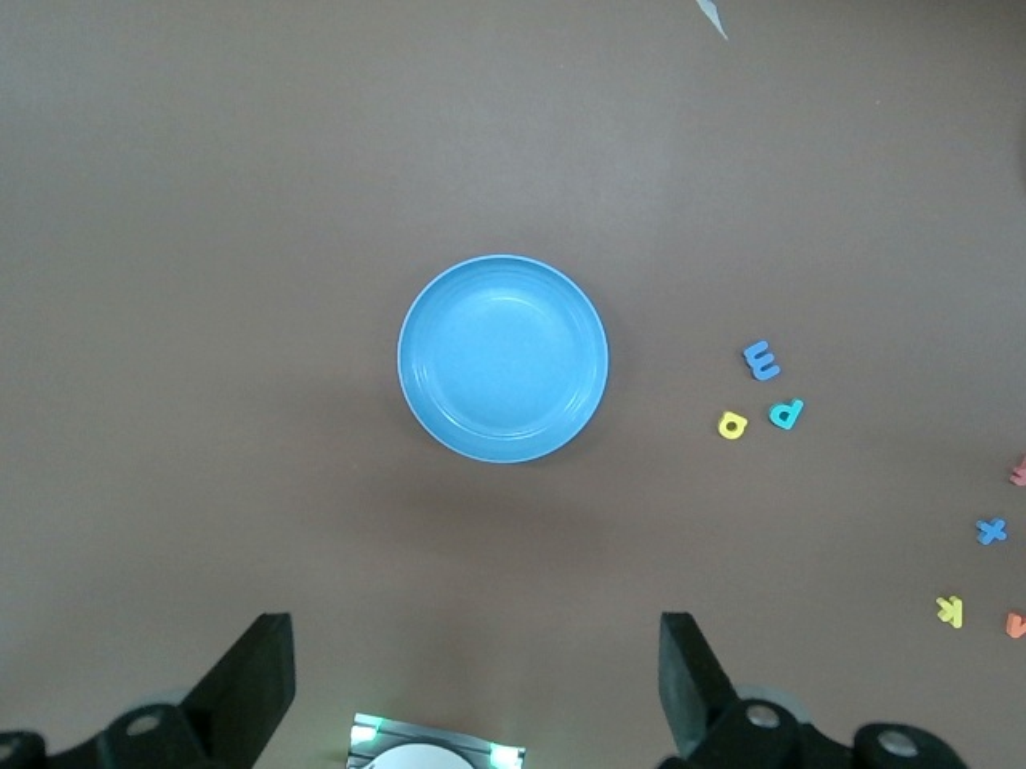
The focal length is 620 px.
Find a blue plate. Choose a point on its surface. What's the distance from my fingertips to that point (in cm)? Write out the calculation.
Where the fingertips would meet: at (478, 626), depth ≈ 16.4 cm
Blue plate: at (504, 359), depth ≈ 60.0 cm
Ahead = object depth - fingertip depth = 60.0 - 16.4 = 43.6 cm
Right of the fingertips ≈ -0.3 cm
Down from the fingertips ≈ -9.3 cm
Straight-line distance = √(ahead² + right² + down²) = √(43.6² + (-0.3)² + (-9.3)²) = 44.6 cm
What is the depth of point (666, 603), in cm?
65.3
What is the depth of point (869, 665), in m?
0.662
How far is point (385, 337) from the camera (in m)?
0.605
